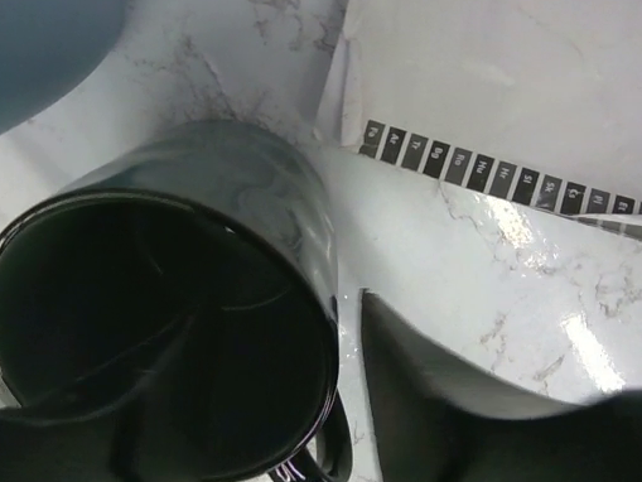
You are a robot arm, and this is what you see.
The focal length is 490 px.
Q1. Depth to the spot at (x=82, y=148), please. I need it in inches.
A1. about 7 in

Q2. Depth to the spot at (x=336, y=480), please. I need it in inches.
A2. about 6 in

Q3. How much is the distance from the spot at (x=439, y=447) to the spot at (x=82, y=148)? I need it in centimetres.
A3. about 17 cm

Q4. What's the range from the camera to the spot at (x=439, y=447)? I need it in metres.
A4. about 0.07 m

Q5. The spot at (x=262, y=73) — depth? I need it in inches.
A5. about 7 in

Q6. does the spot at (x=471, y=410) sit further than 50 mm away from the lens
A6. yes

